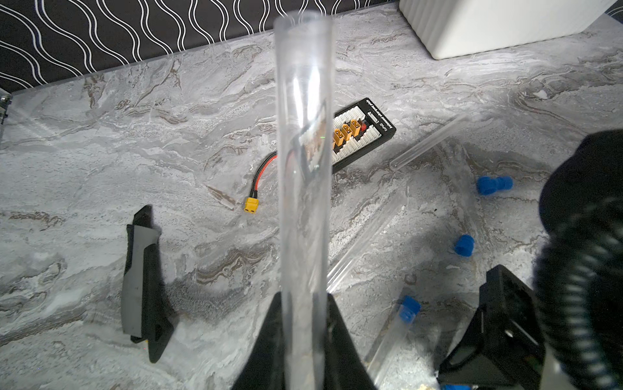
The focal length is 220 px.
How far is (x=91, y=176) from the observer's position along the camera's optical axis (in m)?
0.292

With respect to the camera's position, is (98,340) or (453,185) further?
(453,185)

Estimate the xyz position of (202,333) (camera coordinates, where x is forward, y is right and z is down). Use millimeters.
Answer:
(219, -105, 140)

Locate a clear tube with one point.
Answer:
[303, 135]

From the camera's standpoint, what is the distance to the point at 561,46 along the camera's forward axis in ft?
1.332

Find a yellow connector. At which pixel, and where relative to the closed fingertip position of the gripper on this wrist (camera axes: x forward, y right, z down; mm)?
(250, 205), offset (169, -69, -27)

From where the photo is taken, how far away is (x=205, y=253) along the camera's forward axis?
251 millimetres

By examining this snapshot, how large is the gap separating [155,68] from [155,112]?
0.326ft

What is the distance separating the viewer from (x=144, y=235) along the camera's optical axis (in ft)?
0.804

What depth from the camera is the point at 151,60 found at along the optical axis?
15.51 inches

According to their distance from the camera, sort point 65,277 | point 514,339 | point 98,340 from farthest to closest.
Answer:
point 65,277
point 98,340
point 514,339

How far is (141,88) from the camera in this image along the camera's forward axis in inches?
14.20

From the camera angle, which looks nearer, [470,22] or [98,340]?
[98,340]

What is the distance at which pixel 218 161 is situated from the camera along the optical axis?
30.2 cm

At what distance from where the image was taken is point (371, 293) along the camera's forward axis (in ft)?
0.772

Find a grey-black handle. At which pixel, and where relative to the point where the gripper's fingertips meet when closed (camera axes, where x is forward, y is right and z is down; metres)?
[141, 280], offset (0.126, -0.168, 0.041)

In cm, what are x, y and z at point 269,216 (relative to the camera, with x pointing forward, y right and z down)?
(27.0, -4.7, 3.7)

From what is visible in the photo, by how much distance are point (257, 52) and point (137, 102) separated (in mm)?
214

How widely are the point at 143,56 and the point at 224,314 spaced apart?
460mm

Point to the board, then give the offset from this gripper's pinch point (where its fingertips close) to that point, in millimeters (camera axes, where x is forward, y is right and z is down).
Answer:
(364, 135), offset (206, 78, -114)

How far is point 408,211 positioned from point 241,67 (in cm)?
34.8
